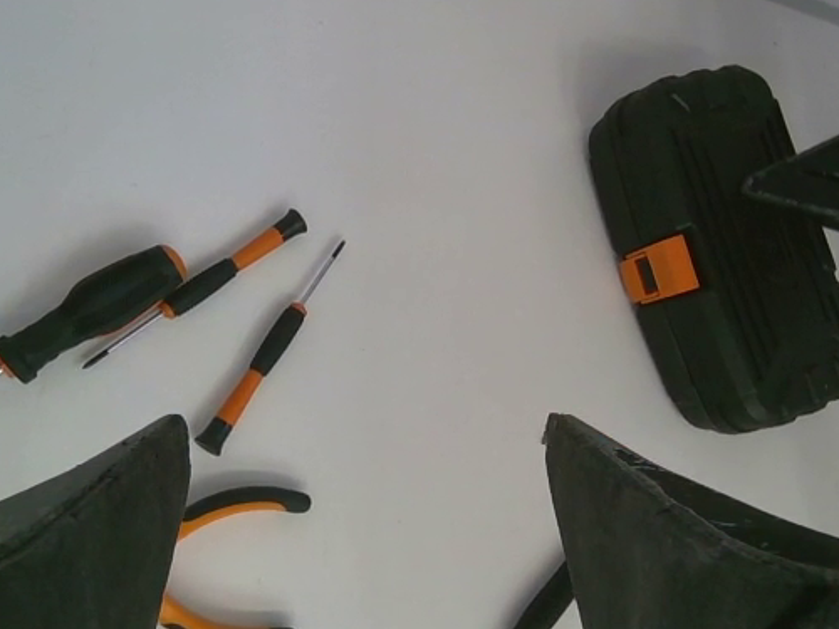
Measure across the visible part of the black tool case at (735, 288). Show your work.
True size ≈ 24.1 cm
Edges: (660, 80), (783, 421)
Size in pixels = √((783 − 660)² + (421 − 80)²) = 363 px
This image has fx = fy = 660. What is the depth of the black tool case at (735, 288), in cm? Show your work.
Distance = focal length × true size ÷ size in pixels = 660 × 24.1 ÷ 363 = 43.8 cm
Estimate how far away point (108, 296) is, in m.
0.314
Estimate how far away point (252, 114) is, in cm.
38.7
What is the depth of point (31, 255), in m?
0.330
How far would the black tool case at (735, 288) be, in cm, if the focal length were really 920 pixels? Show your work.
Distance = focal length × true size ÷ size in pixels = 920 × 24.1 ÷ 363 = 61.1 cm
